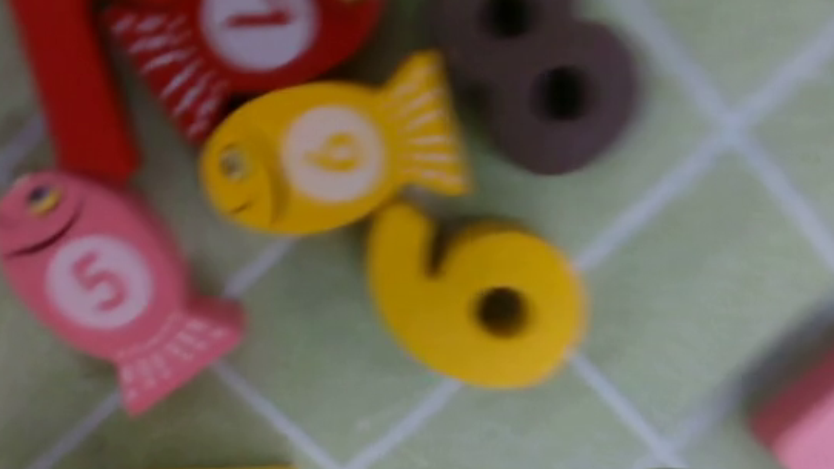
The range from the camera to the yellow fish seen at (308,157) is 14.0cm.
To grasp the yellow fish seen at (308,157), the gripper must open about 2.2cm.
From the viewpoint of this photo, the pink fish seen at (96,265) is 14.0cm away.
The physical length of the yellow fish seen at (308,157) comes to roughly 3.8cm.
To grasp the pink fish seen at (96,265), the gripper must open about 2.2cm.
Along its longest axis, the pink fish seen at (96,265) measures 3.8cm.
